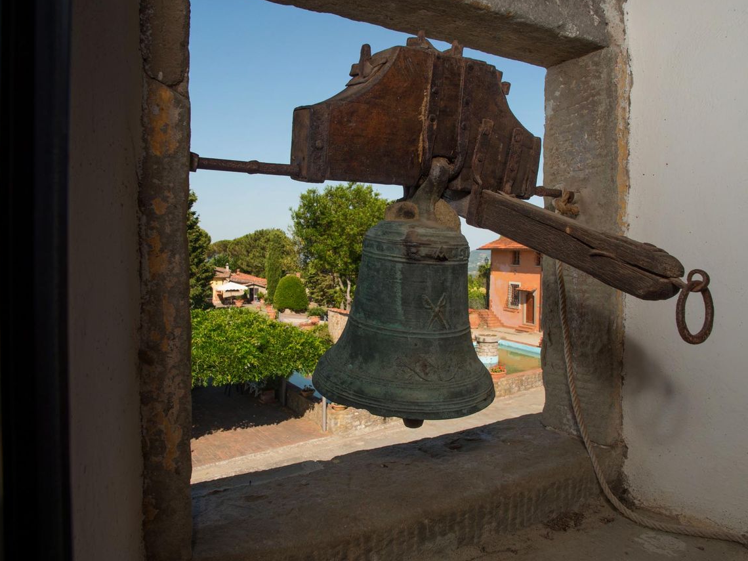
What is the distance between the camera and the metal rod seen at (296, 170) in cm?
=> 136
What is the distance between the camera and the iron ring in cm?
=> 122
What is the distance between the camera and the bronze bell in cm?
=> 135
